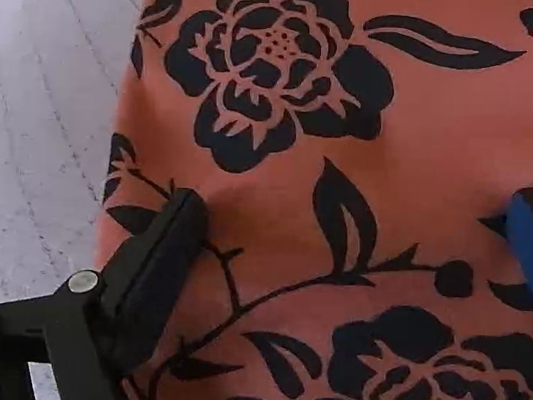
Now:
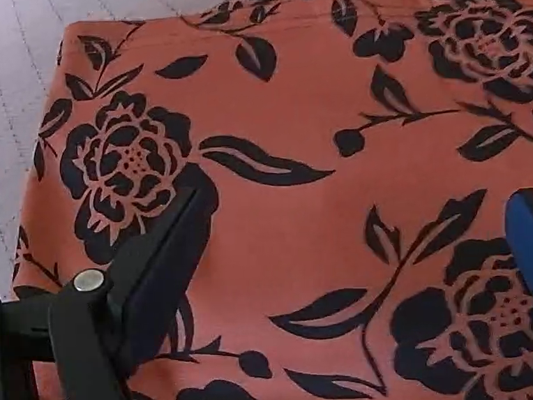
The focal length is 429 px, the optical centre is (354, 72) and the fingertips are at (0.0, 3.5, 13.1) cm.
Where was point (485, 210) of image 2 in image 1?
out of view
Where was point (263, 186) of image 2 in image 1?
[447, 69]
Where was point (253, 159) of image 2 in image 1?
[432, 39]
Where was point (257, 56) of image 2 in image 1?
out of view
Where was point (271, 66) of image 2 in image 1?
out of view
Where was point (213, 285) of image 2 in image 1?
[397, 184]
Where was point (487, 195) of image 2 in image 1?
out of view
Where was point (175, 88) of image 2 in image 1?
out of view
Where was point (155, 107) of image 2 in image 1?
out of view
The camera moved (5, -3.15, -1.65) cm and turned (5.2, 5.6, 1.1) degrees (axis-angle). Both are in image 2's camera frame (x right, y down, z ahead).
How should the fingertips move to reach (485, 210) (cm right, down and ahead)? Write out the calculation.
In image 1: out of view, so can't triangulate
Depth by eye ≈ 14.0 cm
Right of the camera ≈ 4.6 cm
Down from the camera ≈ 4.8 cm
From the fingertips = (right, down, depth) − fingertips = (4.6, 4.8, 14.0) − (0.0, 3.5, 13.1) = (4.6, 1.3, 0.9) cm
If I closed now, would that point be between the fingertips? maybe
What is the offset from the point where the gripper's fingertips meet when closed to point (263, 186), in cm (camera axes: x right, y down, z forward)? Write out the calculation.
In image 1: (447, 69)
Lens distortion: small
Corrected for the turn = (447, 69) rotated by (-5.2, -5.6, -1.1) degrees = (404, 106)
Shift in x = 404 − 263 = 141 px
Pixels from centre = 404 − 354 = 50 px
Depth = (focal length × move right − pixels from centre × move ahead) / shift = (429 × 5 − 50 × (-1.65)) / 141 = (2145 − (-82.5)) / 141 = 2227.5 / 141 = 15.8 cm
Right of the camera ≈ -3.5 cm
Down from the camera ≈ 4.4 cm
From the fingertips = (right, down, depth) − fingertips = (-3.5, 4.4, 15.8) − (0.0, 3.5, 13.1) = (-3.5, 0.9, 2.7) cm
If I closed now, would that point be between the fingertips? no
